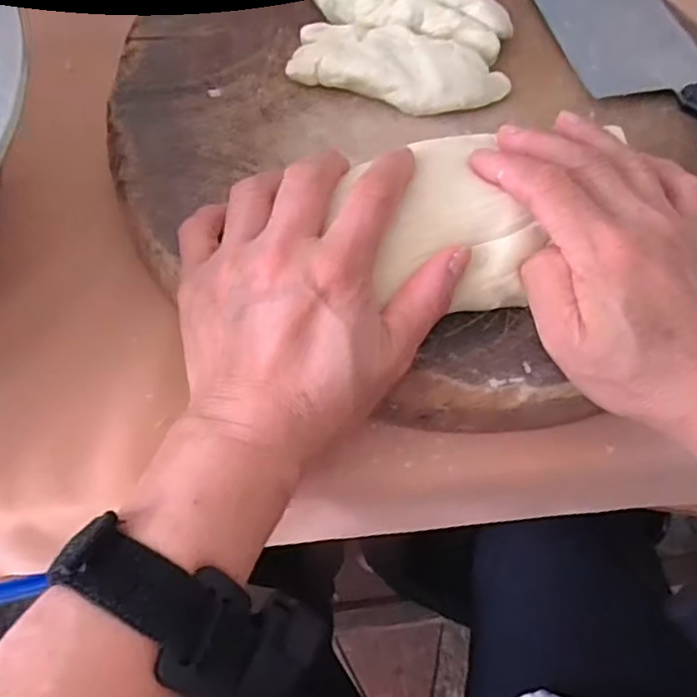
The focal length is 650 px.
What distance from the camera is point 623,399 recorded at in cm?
25.3

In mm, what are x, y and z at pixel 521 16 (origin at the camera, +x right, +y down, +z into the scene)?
(105, -202, 396)

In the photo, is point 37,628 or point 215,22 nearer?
point 37,628

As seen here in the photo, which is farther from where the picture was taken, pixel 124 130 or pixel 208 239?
pixel 124 130

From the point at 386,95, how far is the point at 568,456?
0.669 ft

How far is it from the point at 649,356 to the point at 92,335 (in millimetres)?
242

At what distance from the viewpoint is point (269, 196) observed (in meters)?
0.27

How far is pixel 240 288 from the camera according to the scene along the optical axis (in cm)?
24.7

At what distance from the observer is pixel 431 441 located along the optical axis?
301mm

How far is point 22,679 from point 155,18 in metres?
0.34

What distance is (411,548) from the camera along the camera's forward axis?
63.8cm

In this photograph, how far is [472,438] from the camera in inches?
11.82

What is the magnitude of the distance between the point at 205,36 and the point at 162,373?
200 mm

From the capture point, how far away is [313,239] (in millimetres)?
253

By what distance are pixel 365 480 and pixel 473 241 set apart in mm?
116

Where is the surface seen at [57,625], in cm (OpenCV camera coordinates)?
(-8.4, 8.0, 18.9)

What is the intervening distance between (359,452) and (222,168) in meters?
0.15

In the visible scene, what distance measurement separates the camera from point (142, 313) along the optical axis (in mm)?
319

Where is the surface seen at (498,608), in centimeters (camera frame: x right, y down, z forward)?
(11.1, 19.2, 48.2)

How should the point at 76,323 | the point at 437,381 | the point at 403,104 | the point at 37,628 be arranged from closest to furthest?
the point at 37,628 → the point at 437,381 → the point at 76,323 → the point at 403,104

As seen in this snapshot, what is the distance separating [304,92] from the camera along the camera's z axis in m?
0.35

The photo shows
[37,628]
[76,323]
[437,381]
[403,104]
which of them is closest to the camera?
[37,628]
